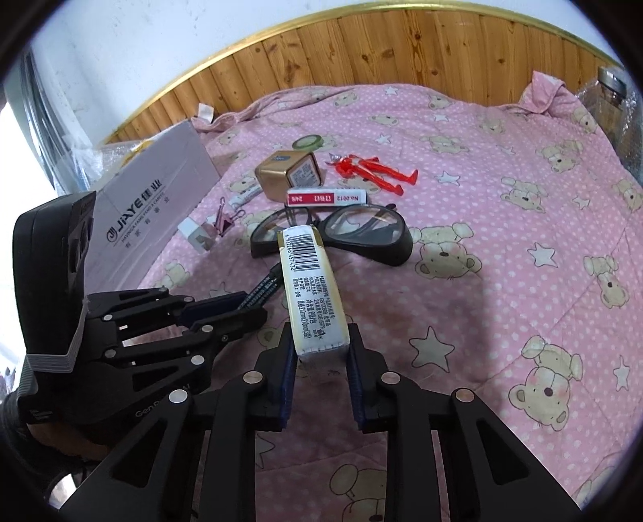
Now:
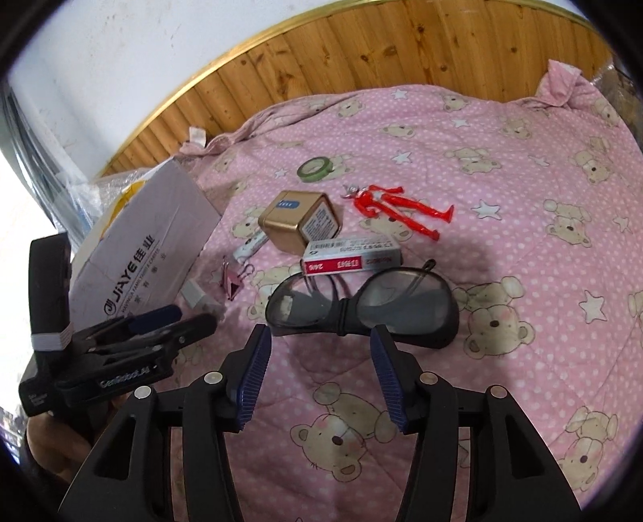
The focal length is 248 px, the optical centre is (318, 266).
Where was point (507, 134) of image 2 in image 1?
[481, 129]
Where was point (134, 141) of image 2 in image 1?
[143, 112]
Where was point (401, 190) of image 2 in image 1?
[376, 159]
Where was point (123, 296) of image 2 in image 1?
[125, 227]
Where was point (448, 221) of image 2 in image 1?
[413, 183]
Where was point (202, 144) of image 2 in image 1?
[209, 120]
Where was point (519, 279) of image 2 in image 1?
[469, 225]
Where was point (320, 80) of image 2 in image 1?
[323, 73]
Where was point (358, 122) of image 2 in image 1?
[351, 111]
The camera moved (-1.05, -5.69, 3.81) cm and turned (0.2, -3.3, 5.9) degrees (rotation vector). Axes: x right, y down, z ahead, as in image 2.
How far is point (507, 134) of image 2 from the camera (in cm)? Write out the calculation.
In image 1: (481, 129)
Lens distortion: too large to triangulate
Depth ≈ 22.3 cm
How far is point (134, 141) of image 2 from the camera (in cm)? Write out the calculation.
In image 1: (143, 112)
Lens distortion: too large to triangulate
Depth ≈ 63.1 cm
